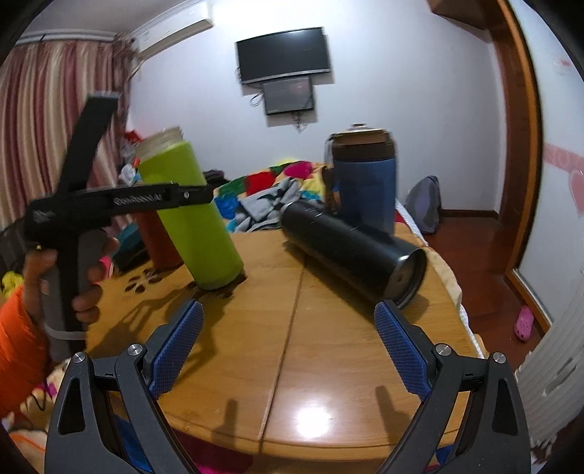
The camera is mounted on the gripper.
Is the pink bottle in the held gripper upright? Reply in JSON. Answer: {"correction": "The bottle in the held gripper is green, not pink", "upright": false, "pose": "tilted"}
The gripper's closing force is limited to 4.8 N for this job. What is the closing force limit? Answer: The closing force limit is 4.8 N.
Work out how far point (183, 183) is from the camera's viewpoint. Answer: 7.7 in.
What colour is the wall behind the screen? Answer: The wall behind the screen is white.
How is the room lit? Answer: Brightly, with glare on the tabletop
